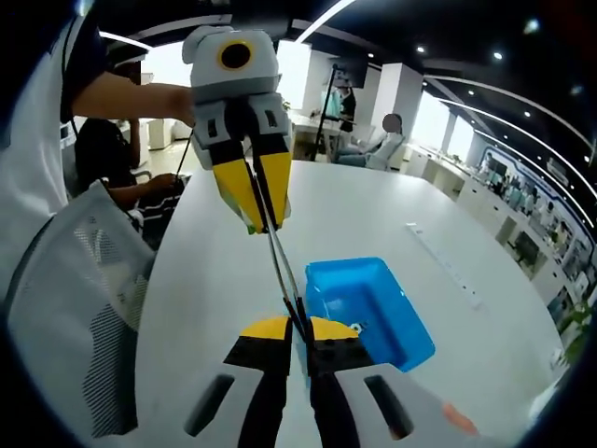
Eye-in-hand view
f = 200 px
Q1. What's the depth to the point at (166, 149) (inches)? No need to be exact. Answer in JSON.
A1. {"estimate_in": 115}

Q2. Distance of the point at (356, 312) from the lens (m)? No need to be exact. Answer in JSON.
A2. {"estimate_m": 0.25}

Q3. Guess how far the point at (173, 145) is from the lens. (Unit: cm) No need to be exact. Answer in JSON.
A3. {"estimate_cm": 321}

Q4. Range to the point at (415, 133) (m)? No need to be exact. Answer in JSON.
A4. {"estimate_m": 3.73}

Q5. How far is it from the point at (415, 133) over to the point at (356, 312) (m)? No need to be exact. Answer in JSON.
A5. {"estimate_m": 4.99}

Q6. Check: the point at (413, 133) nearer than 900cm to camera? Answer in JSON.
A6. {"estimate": true}

